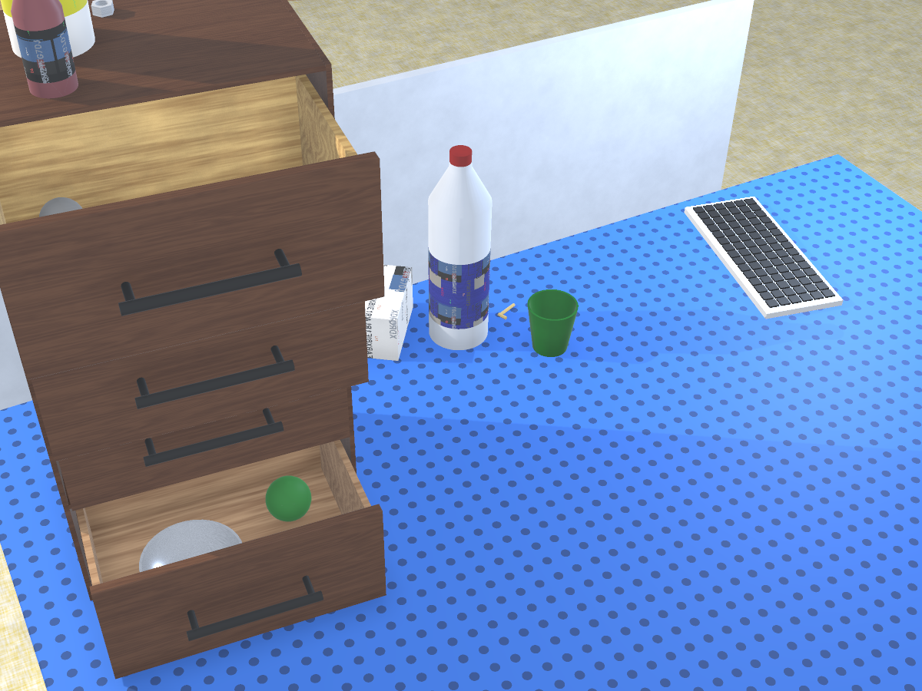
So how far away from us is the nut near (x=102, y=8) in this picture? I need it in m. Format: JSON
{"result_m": 1.20}
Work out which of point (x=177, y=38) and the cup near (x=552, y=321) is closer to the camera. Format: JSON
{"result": "point (x=177, y=38)"}
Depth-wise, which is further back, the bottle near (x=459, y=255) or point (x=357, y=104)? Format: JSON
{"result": "point (x=357, y=104)"}
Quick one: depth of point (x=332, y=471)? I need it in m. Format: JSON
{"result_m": 1.53}
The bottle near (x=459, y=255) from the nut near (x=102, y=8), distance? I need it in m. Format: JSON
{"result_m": 0.64}
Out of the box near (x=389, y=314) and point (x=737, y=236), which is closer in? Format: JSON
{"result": "box near (x=389, y=314)"}
